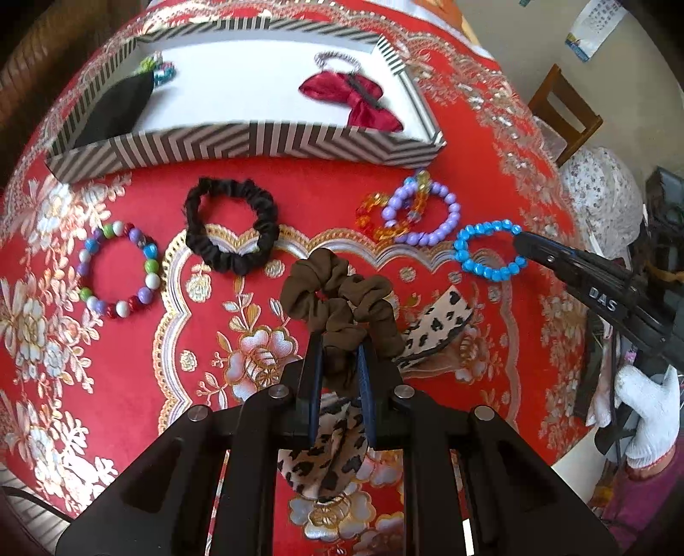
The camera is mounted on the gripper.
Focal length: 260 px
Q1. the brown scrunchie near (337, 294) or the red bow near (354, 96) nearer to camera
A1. brown scrunchie

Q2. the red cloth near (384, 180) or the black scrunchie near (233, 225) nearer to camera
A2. black scrunchie

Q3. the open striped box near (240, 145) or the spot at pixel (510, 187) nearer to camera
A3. open striped box near (240, 145)

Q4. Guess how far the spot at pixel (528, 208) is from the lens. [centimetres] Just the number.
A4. 26.1

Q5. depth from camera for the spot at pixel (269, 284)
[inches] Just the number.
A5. 6.1

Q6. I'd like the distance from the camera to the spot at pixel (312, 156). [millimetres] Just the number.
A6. 182

